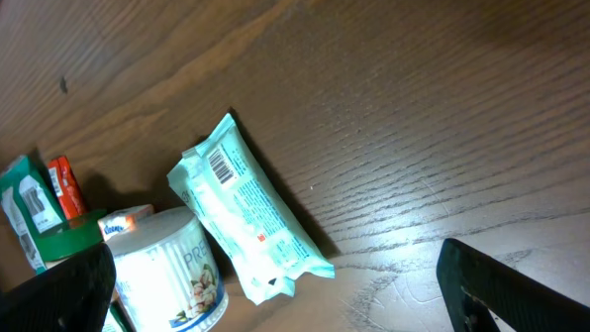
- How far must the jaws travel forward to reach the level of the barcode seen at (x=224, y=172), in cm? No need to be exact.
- 13 cm
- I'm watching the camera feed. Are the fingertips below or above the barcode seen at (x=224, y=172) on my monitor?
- below
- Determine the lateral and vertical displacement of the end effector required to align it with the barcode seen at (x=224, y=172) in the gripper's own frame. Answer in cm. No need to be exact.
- 3 cm to the left, 4 cm down
